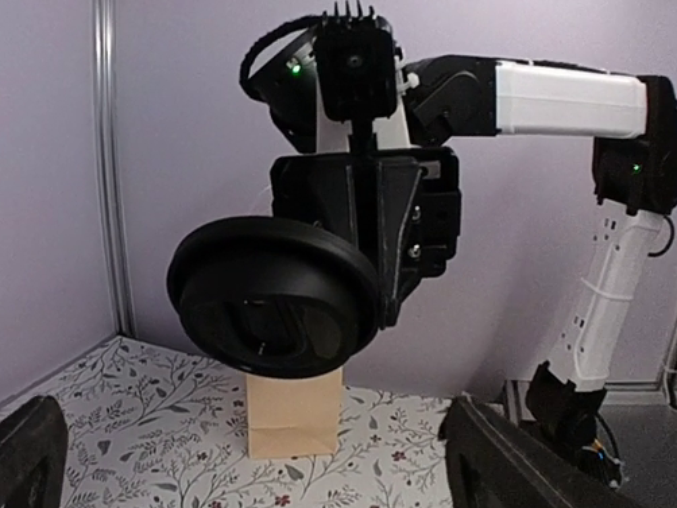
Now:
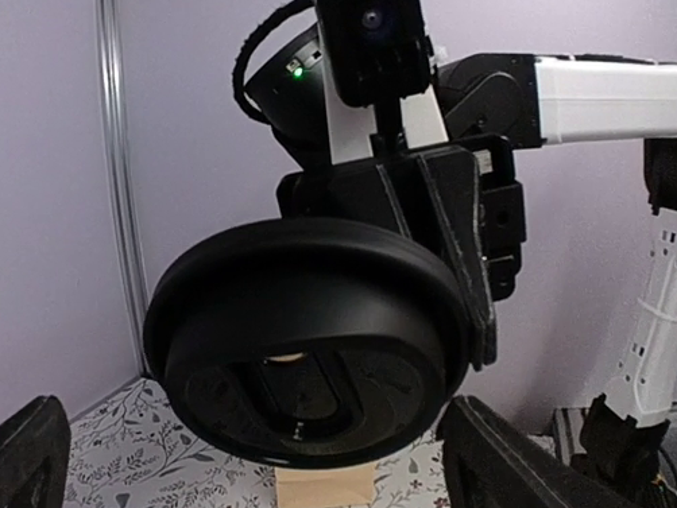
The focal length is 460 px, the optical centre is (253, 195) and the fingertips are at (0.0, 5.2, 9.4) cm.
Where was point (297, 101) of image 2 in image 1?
[293, 93]
